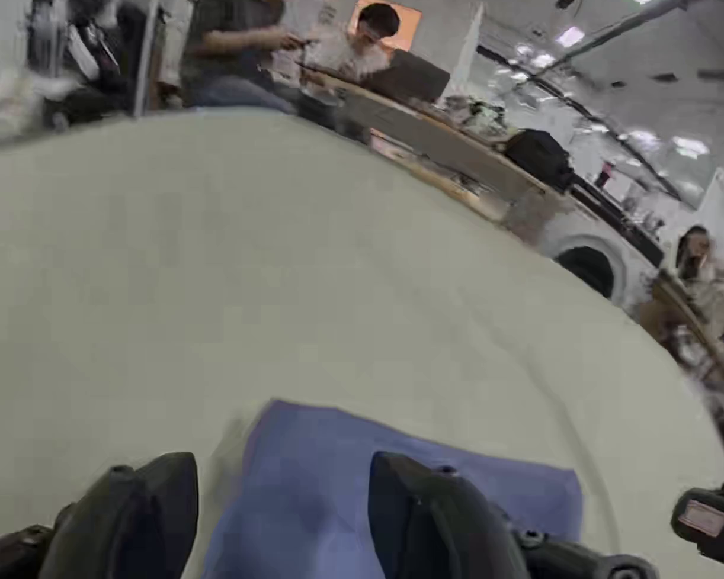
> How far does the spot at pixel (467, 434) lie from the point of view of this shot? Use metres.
~0.246 m
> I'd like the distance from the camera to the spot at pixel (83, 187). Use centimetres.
~28.2 cm
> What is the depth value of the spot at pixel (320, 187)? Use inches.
~20.0 in
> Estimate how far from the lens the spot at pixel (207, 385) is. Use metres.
~0.187 m
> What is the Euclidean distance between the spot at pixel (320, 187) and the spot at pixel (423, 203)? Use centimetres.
~24.9 cm
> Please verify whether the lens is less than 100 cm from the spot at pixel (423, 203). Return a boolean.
true
